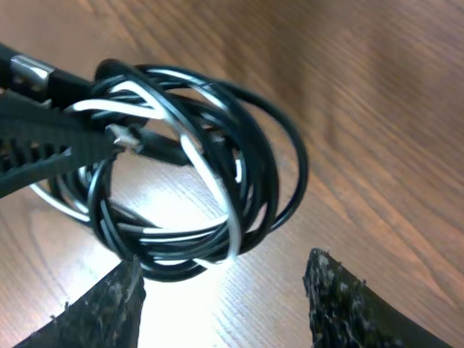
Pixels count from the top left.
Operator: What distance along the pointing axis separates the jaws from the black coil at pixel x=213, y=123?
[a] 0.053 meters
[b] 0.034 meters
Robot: [b]
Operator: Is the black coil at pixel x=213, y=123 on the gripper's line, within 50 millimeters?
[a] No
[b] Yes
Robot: [b]
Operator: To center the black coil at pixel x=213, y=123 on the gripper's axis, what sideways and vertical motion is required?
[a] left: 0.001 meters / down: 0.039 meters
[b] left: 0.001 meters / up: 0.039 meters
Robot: [b]
